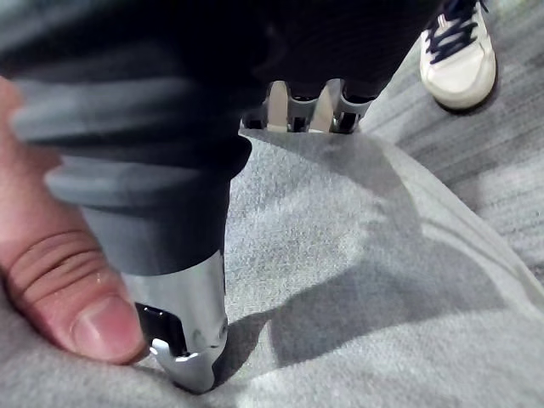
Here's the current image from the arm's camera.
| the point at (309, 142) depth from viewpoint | 14.6 cm. |
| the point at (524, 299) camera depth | 8.4 cm. |
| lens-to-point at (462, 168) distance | 39.2 cm. |
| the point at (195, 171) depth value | 5.4 cm. |
